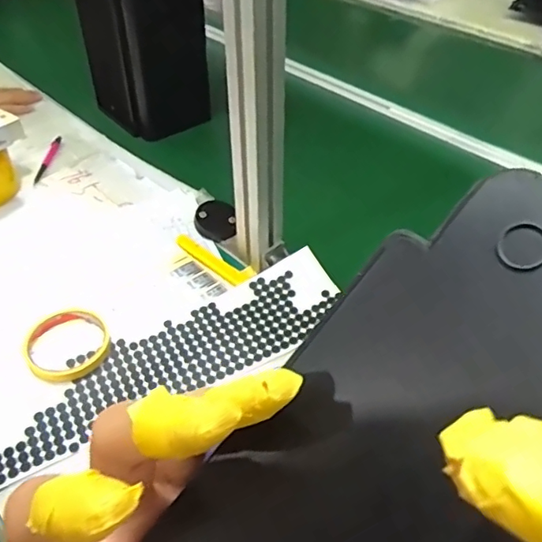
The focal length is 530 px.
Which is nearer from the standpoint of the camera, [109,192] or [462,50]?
[109,192]

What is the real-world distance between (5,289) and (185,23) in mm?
505

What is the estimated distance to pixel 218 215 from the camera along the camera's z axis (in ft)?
2.34

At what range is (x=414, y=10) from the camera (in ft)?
4.26

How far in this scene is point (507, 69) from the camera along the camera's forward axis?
1217 millimetres

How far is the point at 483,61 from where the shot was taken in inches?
48.20

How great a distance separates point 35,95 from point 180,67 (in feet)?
0.95

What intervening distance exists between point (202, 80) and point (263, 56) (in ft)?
1.56

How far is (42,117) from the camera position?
37.40 inches

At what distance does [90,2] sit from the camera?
908 millimetres

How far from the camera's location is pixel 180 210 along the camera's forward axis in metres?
0.72

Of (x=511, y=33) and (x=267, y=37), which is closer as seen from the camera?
(x=267, y=37)

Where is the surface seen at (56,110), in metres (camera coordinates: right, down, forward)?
(-0.394, -0.295, 0.980)

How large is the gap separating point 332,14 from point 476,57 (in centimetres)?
40.4

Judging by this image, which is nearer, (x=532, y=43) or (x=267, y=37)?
(x=267, y=37)

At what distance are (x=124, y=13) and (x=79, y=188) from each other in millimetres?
300

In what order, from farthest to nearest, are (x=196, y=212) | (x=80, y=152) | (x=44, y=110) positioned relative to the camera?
(x=44, y=110) → (x=80, y=152) → (x=196, y=212)

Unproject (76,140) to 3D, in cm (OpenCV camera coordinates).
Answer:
(-32.1, -21.6, 88.5)

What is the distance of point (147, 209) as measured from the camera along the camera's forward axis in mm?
735

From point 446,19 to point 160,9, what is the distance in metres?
0.75

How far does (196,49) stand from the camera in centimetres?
89.8

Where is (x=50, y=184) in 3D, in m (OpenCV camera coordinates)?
(-0.327, -0.129, 0.793)

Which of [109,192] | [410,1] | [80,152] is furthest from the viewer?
[410,1]
